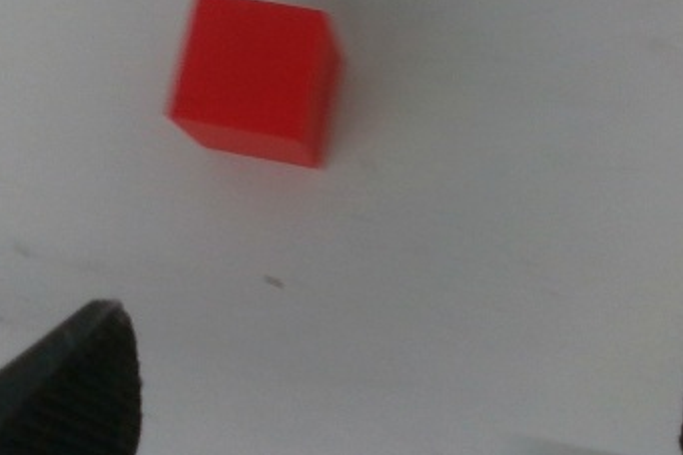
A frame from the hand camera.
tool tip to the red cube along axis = 21.0 centimetres
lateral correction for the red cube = left
